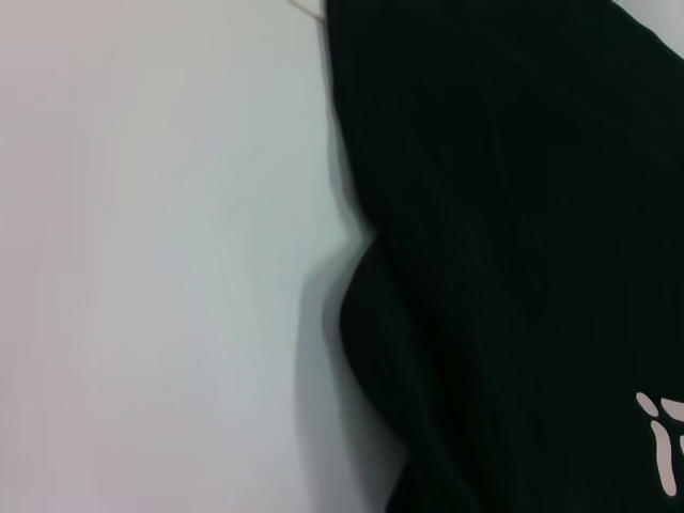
If I'm looking through this camera, how far away is the shirt at (512, 235)? Answer: Roughly 319mm.
How much further away from here is the spot at pixel (639, 395) than the table at (160, 268)? Answer: The gap is 120mm.
Okay, the spot at pixel (93, 426) versus the spot at pixel (297, 84): which one's closer to the camera? Answer: I'd say the spot at pixel (93, 426).
